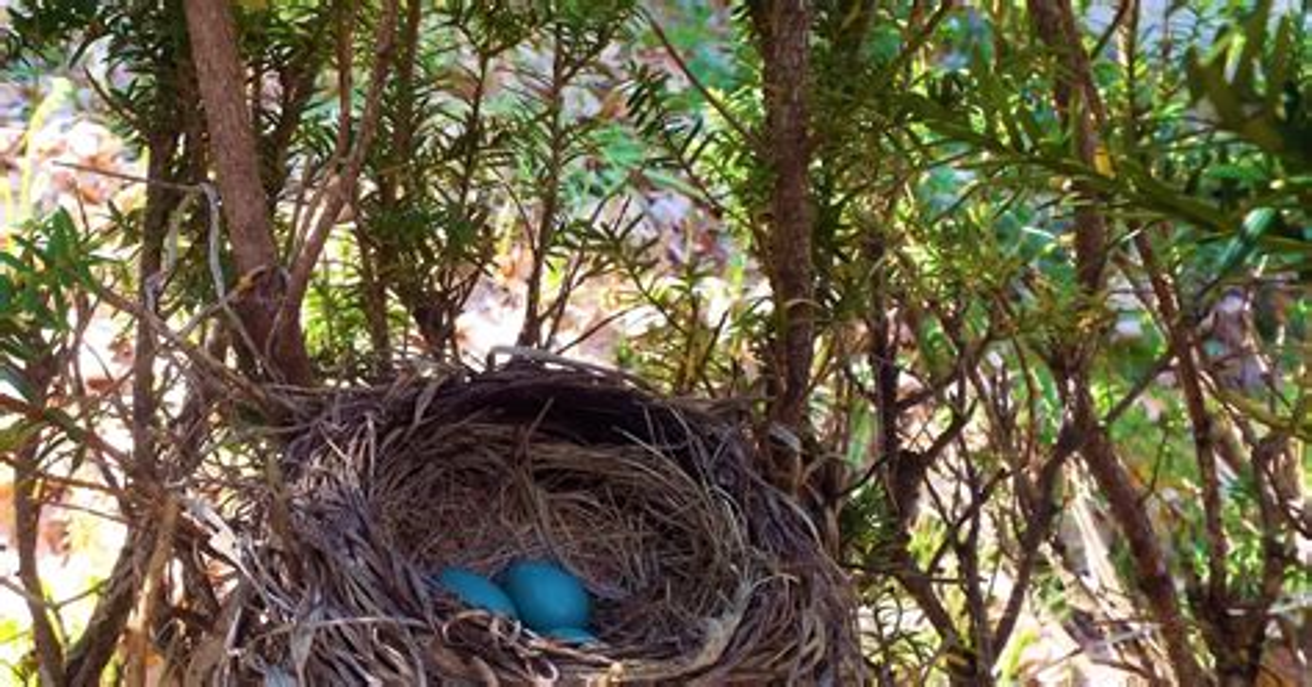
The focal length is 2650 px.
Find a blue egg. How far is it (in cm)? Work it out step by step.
Pixel: (546, 594)
Edges: (507, 572), (585, 619)
Span in pixels = √((585 - 507)² + (619 - 572)²) = 91 px
Real span ≈ 2.6 cm
Distance from the camera = focal length · real span / span in pixels = 2650 · 2.6 / 91 = 75.7 cm
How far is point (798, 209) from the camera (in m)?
0.722
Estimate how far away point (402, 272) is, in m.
0.763
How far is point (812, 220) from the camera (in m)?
0.735
